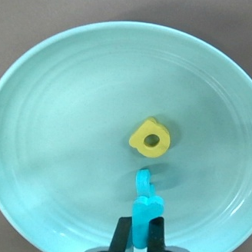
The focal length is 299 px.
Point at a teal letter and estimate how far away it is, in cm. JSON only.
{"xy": [143, 204], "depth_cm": 15.6}
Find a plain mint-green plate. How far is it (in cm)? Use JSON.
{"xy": [48, 88], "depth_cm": 19.1}
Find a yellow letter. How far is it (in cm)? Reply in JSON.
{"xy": [151, 139], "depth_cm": 20.7}
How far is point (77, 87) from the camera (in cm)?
19.3
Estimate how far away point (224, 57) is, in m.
0.160
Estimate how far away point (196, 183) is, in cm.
22.1
